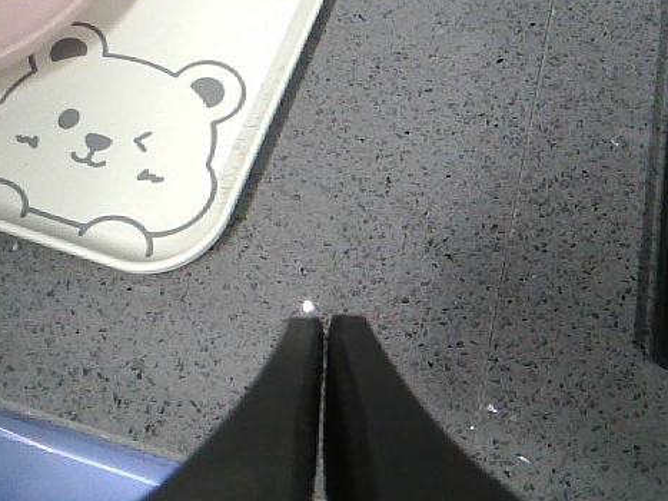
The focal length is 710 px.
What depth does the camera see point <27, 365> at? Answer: Roughly 0.259 m.
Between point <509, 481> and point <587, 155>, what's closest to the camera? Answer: Point <509, 481>.
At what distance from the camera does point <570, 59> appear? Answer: Roughly 0.330 m.
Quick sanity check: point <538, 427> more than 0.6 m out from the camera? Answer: No.
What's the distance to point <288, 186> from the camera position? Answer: Roughly 0.295 m.
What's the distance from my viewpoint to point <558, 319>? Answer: Roughly 0.276 m.
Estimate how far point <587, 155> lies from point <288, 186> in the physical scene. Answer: Roughly 0.131 m.
